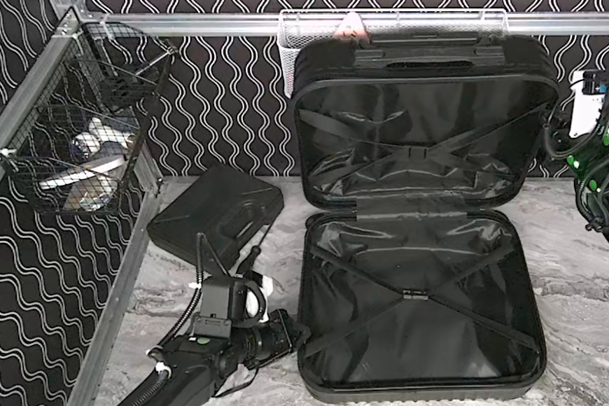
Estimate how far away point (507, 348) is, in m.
0.939
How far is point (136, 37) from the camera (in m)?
0.943
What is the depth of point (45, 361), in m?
0.872
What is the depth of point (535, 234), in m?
1.129
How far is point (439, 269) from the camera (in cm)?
105.6
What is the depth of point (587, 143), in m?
0.726
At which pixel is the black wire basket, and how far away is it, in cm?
(72, 141), 85.4 cm
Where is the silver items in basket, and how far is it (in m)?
(89, 184), 0.841 m
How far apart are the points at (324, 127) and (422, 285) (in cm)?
36.2
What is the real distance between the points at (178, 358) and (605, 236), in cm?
55.1
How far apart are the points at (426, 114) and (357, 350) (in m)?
0.440
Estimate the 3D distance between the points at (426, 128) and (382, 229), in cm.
22.2
